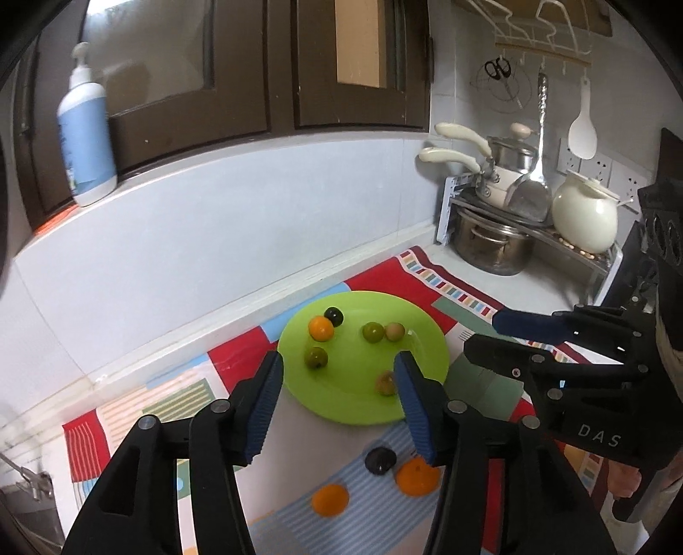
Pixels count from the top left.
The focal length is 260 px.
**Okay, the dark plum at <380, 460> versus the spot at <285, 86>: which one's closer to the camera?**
the dark plum at <380, 460>

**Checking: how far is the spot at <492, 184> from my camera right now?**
~429 millimeters

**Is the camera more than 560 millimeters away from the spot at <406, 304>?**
no

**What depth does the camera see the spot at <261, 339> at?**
~347 millimeters

